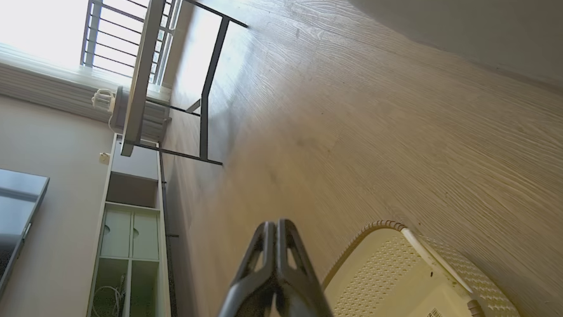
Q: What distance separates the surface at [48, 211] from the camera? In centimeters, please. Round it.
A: Roughly 203 cm from the viewpoint.
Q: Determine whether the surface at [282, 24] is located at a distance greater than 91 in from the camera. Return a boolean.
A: False
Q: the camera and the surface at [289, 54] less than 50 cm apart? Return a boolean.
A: False
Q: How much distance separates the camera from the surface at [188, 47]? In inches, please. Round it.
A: Approximately 125 in.
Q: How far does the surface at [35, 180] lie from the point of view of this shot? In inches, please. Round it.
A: Around 82 in.
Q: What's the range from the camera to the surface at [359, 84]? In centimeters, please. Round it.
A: Depth: 79 cm.
